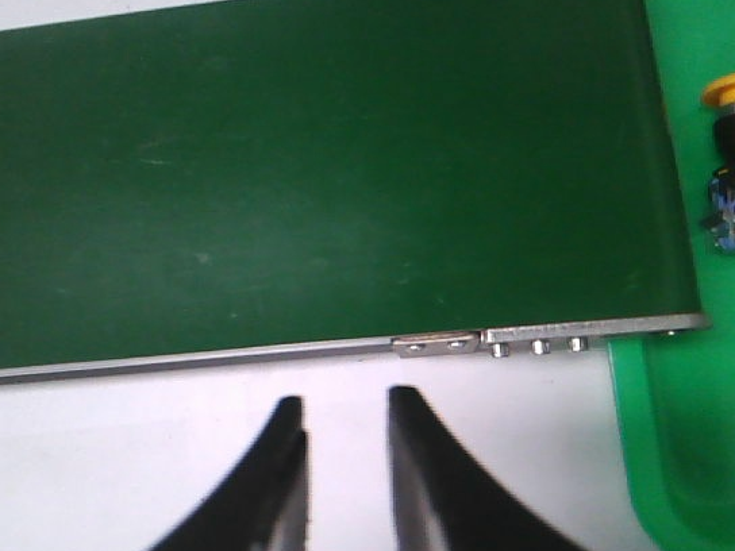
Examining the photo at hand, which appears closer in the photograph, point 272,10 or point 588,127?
point 588,127

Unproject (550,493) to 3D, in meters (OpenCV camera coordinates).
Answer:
(0.080, 0.096, 0.301)

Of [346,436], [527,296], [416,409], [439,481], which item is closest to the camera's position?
[439,481]

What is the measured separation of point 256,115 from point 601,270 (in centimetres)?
14.8

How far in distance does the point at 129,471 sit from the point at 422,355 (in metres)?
0.152

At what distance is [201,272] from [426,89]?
0.116 meters

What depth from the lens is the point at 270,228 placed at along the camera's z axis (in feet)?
0.862

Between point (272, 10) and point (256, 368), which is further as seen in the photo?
point (256, 368)

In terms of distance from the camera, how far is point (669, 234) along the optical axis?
0.818ft

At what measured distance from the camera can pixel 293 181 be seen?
26.6 centimetres

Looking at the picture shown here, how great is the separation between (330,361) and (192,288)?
0.088 meters

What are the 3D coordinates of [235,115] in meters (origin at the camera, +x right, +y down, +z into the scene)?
(-0.055, -0.066, 0.273)

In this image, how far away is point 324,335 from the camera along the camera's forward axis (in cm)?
25.3

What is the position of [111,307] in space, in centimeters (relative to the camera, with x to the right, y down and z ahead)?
(-10.2, 1.3, 26.2)

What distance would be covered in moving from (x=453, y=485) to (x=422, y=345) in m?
0.171

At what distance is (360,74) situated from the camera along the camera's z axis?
10.69 inches

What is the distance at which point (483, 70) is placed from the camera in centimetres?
26.7

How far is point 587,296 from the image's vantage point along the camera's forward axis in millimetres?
247

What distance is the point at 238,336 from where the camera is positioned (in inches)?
10.06

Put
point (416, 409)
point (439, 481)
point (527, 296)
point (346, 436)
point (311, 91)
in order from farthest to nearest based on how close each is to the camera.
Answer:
point (346, 436)
point (311, 91)
point (527, 296)
point (416, 409)
point (439, 481)

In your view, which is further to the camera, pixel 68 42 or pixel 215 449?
pixel 215 449

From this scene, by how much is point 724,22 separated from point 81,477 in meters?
0.384

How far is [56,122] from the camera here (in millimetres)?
278
